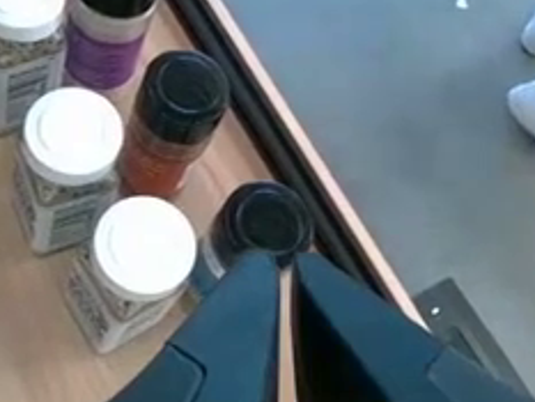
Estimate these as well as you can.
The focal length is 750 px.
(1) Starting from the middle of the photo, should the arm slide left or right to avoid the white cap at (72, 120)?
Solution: right
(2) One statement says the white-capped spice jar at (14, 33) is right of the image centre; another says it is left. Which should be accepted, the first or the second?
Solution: the second
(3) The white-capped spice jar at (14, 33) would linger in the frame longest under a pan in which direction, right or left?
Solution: left
